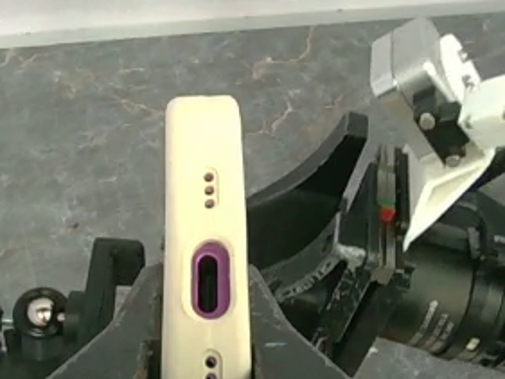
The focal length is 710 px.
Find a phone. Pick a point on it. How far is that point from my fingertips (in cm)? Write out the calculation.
Where the fingertips would meet: at (205, 282), depth: about 14.9 cm
Phone: at (205, 345), depth: about 9.2 cm
Ahead = object depth - fingertip depth = 9.2 - 14.9 = -5.7 cm
Right of the fingertips: about 0.1 cm
Down from the fingertips: about 0.1 cm
Distance = sqrt(ahead^2 + right^2 + down^2) = sqrt((-5.7)^2 + 0.1^2 + 0.1^2) = 5.7 cm
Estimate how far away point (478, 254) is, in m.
0.288
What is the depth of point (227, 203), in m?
0.102
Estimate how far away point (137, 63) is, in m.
0.665
